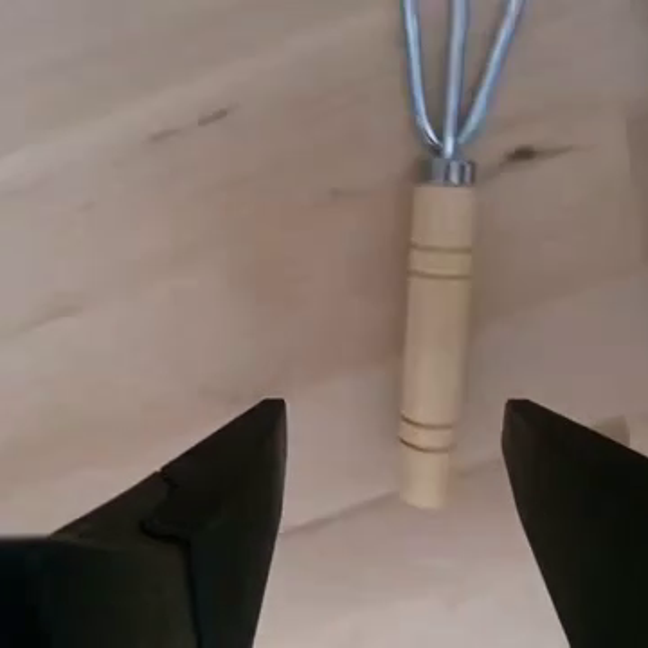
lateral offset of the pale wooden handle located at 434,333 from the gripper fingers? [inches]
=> Right: 0.6 inches
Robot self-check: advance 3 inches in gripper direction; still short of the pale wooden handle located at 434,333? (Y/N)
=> N
